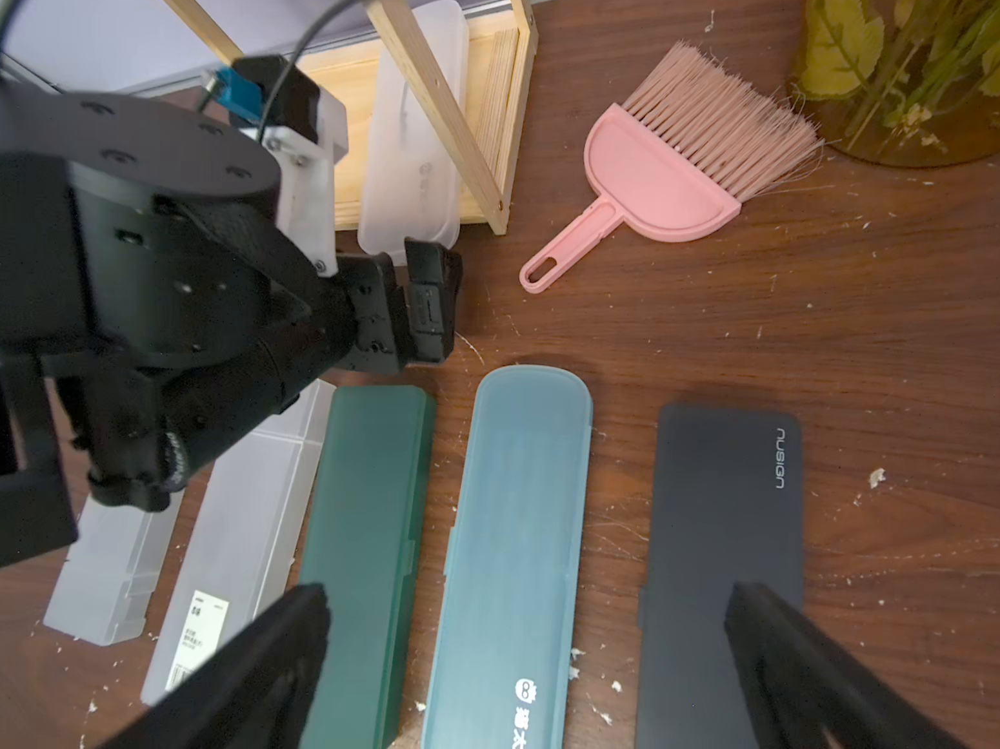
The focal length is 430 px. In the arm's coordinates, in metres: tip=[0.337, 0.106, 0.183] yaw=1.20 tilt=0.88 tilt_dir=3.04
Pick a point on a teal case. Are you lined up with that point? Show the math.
Teal case: at (497, 699)
Spot straight below the gripper: (598, 572)
Gap right in the image ~ -0.054 m
Gap up in the image ~ -0.057 m
Image right, in the arm's axes = (cos(yaw), sin(yaw)) = (cos(1.20), sin(1.20)) = (0.362, 0.932)
Image up, in the arm's axes = (-sin(yaw), cos(yaw)) = (-0.932, 0.362)
Move = gap right * image right + gap up * image up = -0.054 * (0.362, 0.932) + (-0.057) * (-0.932, 0.362) = (0.034, -0.071) m
New position = tip + move = (0.337, 0.106) + (0.034, -0.071) = (0.371, 0.035) m
Distance to move = sqrt(0.034**2 + (-0.071)**2) = 0.079 m
Lined up (within 0.02 m)? 0.079 >= 0.02, so no
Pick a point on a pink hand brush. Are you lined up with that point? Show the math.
Pink hand brush: at (699, 143)
Spot straight below the gripper: (598, 572)
Gap right in the image ~ 0.087 m
Gap up in the image ~ 0.256 m
Image right, in the arm's axes = (cos(yaw), sin(yaw)) = (cos(1.20), sin(1.20)) = (0.362, 0.932)
Image up, in the arm's axes = (-sin(yaw), cos(yaw)) = (-0.932, 0.362)
Move = gap right * image right + gap up * image up = 0.087 * (0.362, 0.932) + 0.256 * (-0.932, 0.362) = (-0.207, 0.174) m
New position = tip + move = (0.337, 0.106) + (-0.207, 0.174) = (0.130, 0.280) m
Distance to move = sqrt((-0.207)**2 + 0.174**2) = 0.270 m
Lined up (within 0.02 m)? 0.270 >= 0.02, so no
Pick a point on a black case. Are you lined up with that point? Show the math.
Black case: at (729, 511)
Spot straight below the gripper: (598, 572)
Gap right in the image ~ 0.069 m
Gap up in the image ~ 0.029 m
Image right, in the arm's axes = (cos(yaw), sin(yaw)) = (cos(1.20), sin(1.20)) = (0.362, 0.932)
Image up, in the arm's axes = (-sin(yaw), cos(yaw)) = (-0.932, 0.362)
Move = gap right * image right + gap up * image up = 0.069 * (0.362, 0.932) + 0.029 * (-0.932, 0.362) = (-0.002, 0.075) m
New position = tip + move = (0.337, 0.106) + (-0.002, 0.075) = (0.335, 0.181) m
Distance to move = sqrt((-0.002)**2 + 0.075**2) = 0.075 m
Lined up (within 0.02 m)? 0.075 >= 0.02, so no
